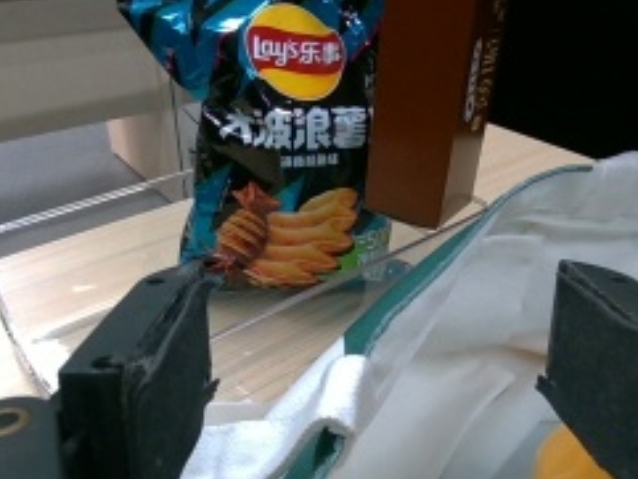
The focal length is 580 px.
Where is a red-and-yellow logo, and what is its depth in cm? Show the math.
Pixel: (295, 48)
Edge pixels: (254, 18), (335, 85)
Apparent span = √((335 - 254)² + (85 - 18)²) = 105 px
True span ≈ 5.5 cm
Depth = focal length · true span / apparent span = 580 · 5.5 / 105 = 30.4 cm
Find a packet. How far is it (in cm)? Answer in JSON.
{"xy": [260, 35], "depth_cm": 30.2}
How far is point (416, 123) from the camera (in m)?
0.290
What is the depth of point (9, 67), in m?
1.336
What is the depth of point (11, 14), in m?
1.292
